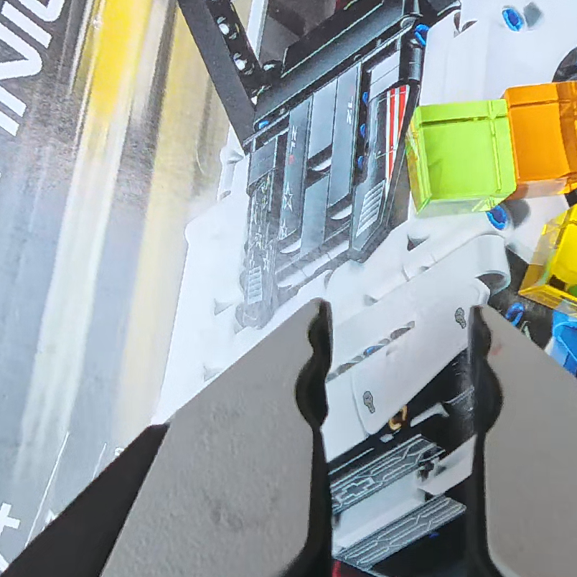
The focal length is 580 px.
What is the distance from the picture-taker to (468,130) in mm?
152

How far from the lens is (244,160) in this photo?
179mm

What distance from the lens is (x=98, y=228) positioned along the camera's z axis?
0.18 meters

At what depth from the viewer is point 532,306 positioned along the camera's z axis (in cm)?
16.9

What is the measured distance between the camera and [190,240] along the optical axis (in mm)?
178

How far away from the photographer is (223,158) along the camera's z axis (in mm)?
179

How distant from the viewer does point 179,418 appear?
0.322 ft

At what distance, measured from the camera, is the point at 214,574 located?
69 millimetres
